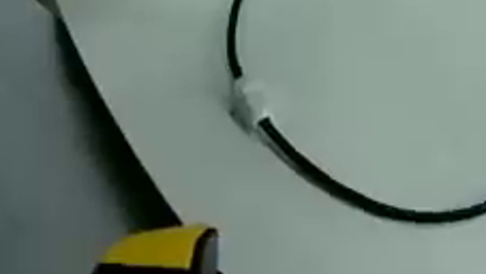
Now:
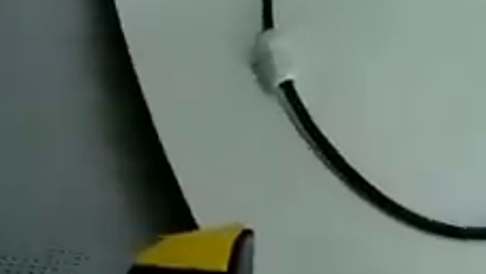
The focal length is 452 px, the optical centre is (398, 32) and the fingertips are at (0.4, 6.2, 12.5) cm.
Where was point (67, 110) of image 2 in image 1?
[67, 180]
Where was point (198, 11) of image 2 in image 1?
[170, 72]
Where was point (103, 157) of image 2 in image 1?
[102, 220]
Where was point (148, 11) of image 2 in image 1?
[126, 82]
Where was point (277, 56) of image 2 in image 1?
[251, 99]
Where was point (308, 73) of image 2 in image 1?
[282, 110]
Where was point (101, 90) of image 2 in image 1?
[94, 160]
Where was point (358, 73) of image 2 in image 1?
[324, 102]
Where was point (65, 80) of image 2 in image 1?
[60, 154]
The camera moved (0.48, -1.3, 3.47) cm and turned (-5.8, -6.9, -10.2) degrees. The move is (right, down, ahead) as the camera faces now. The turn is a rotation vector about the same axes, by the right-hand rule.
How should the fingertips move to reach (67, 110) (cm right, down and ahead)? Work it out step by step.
Same point in image 1: (67, 180)
Lens distortion: too large to triangulate
Depth ≈ 21.1 cm
Right of the camera ≈ -19.5 cm
Down from the camera ≈ 4.6 cm
Offset = (right, down, depth) - fingertips = (-19.5, 4.6, 21.1) - (0.4, 6.2, 12.5) = (-19.9, -1.6, 8.6) cm
Would the fingertips close on that exact spot? no
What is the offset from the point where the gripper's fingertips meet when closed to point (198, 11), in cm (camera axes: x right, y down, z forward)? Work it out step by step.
Same point in image 1: (170, 72)
Lens distortion: too large to triangulate
Depth ≈ 27.1 cm
Right of the camera ≈ -12.9 cm
Down from the camera ≈ -1.4 cm
Offset = (right, down, depth) - fingertips = (-12.9, -1.4, 27.1) - (0.4, 6.2, 12.5) = (-13.3, -7.6, 14.6) cm
Would the fingertips close on that exact spot? no
